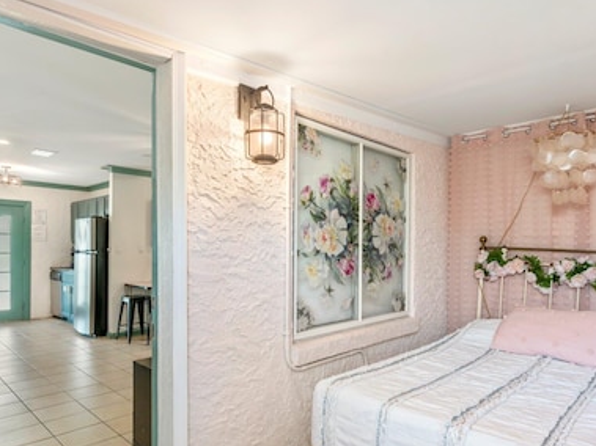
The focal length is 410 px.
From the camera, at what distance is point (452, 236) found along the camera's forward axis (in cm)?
342

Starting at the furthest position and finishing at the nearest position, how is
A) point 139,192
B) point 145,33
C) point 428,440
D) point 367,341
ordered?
point 139,192, point 367,341, point 145,33, point 428,440

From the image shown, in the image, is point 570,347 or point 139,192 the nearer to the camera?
point 570,347

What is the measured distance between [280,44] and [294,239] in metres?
1.01

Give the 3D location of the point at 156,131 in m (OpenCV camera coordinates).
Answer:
(-0.63, -0.41, 1.94)

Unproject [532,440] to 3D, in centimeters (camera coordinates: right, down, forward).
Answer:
(79, 74, 131)

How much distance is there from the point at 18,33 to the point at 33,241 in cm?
627

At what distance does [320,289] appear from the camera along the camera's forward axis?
2.56 meters

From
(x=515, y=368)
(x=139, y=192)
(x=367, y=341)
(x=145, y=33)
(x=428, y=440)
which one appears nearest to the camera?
(x=428, y=440)

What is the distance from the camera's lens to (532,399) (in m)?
1.69

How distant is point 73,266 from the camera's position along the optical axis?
7242 mm

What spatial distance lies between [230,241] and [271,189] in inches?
14.6

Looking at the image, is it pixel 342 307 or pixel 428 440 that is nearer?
pixel 428 440

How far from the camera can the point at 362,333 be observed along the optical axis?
2647mm

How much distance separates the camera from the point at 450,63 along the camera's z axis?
2106 mm

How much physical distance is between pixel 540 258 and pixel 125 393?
3716 mm

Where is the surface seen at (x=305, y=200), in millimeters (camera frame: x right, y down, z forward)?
(58, -131, 2508)

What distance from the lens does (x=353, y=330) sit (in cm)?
264

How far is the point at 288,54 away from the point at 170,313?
1.32 metres

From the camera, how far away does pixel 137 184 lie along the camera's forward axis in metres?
6.24

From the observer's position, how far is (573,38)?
5.91ft

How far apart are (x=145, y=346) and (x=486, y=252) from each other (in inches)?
176
